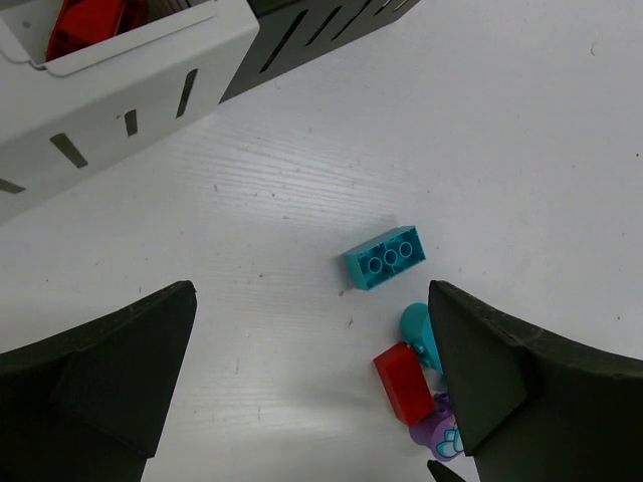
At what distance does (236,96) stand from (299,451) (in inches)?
11.13

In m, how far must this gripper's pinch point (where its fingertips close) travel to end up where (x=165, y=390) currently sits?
0.059

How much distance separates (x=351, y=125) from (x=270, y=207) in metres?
0.100

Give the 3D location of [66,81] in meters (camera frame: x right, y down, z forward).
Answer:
(-0.093, -0.059, 0.140)

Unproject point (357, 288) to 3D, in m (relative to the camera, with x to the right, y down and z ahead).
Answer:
(0.027, 0.035, 0.327)

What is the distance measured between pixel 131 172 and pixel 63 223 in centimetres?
5.3

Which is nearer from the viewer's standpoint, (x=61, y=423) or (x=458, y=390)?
(x=61, y=423)

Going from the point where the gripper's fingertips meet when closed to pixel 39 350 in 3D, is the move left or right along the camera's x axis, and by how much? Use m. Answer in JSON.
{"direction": "left", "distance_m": 0.055}

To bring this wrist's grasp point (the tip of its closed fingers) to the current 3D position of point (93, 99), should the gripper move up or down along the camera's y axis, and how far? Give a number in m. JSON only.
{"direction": "up", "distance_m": 0.071}

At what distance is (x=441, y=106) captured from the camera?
14.57 inches

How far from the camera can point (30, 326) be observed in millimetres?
242

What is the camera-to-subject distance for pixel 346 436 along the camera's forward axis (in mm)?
334

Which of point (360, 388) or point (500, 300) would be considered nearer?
point (360, 388)

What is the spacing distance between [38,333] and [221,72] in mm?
197

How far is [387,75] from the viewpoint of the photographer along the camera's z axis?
1.134 feet

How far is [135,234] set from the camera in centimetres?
26.6

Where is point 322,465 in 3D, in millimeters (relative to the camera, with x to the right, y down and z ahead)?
(-2, 182, 325)

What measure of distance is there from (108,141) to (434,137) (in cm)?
27.6

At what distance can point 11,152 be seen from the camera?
0.145 metres

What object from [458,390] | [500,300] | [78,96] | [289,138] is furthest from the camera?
[500,300]

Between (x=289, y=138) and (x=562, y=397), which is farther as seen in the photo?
(x=289, y=138)

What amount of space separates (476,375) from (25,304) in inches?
10.42

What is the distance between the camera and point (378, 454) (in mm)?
347

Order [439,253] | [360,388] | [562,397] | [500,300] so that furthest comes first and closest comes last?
[500,300]
[439,253]
[360,388]
[562,397]

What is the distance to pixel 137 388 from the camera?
0.106 metres

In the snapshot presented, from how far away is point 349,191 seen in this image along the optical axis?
33.2 centimetres

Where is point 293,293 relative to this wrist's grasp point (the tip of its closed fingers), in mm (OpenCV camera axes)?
(-18, 21, 164)
